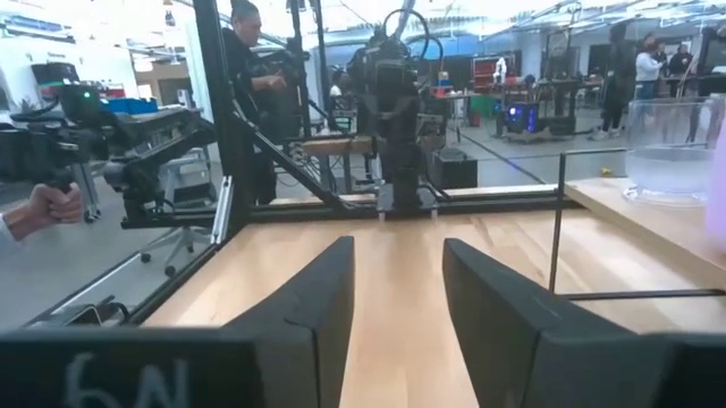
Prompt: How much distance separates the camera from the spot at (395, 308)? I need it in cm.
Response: 44.2 centimeters

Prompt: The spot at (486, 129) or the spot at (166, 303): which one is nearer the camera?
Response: the spot at (166, 303)

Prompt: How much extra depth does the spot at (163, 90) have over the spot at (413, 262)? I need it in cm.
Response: 308.1 centimeters

